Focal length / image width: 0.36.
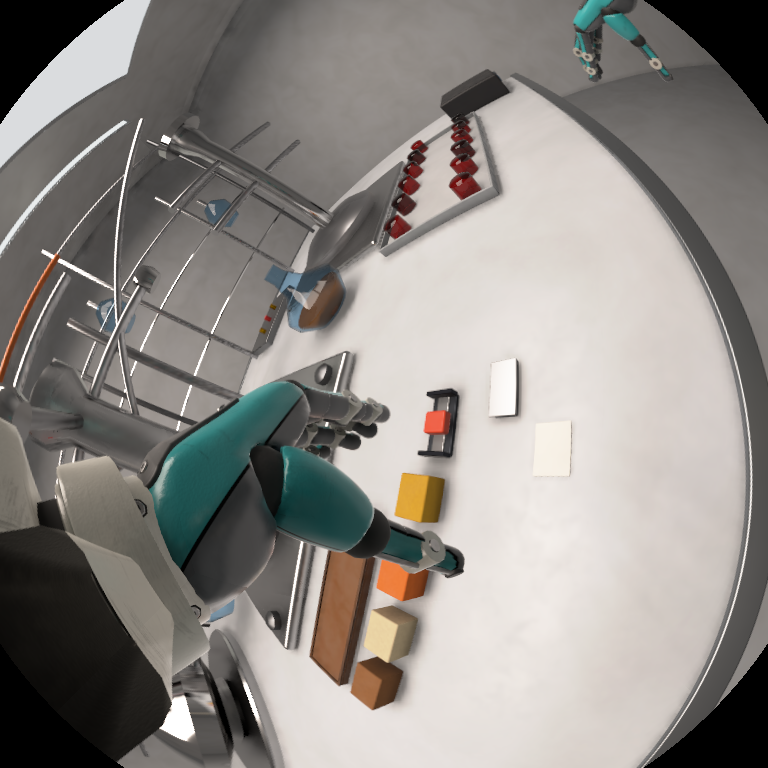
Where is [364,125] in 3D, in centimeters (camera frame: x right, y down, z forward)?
(-26.2, -347.6, 261.2)

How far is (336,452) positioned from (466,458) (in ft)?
1.144

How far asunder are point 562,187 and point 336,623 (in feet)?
3.291

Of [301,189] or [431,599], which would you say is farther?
[301,189]

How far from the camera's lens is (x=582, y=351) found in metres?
0.309

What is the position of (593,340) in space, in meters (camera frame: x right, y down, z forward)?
(0.283, -0.059, 0.300)

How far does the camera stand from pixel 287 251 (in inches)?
160.43

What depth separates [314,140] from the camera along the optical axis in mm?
2874

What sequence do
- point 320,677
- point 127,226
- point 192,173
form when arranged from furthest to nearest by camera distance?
1. point 192,173
2. point 127,226
3. point 320,677

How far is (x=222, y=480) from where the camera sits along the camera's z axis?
0.043 meters

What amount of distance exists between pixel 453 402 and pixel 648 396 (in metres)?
0.294

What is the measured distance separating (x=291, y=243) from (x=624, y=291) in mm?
4855

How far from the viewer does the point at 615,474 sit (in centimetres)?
22.8

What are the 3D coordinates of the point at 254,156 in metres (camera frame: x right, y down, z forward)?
(-2.082, -3.657, 3.094)

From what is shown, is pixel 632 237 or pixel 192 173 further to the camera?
pixel 192 173

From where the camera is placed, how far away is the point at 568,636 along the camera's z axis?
0.175 meters

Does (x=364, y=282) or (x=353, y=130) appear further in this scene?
(x=353, y=130)

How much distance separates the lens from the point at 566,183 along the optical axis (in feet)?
1.294

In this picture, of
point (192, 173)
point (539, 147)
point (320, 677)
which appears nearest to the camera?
point (320, 677)

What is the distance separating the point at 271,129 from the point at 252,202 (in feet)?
4.401

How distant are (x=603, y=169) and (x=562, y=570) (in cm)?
71.2

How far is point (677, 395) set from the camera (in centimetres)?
19.3

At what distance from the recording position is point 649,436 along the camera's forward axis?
21.0 cm
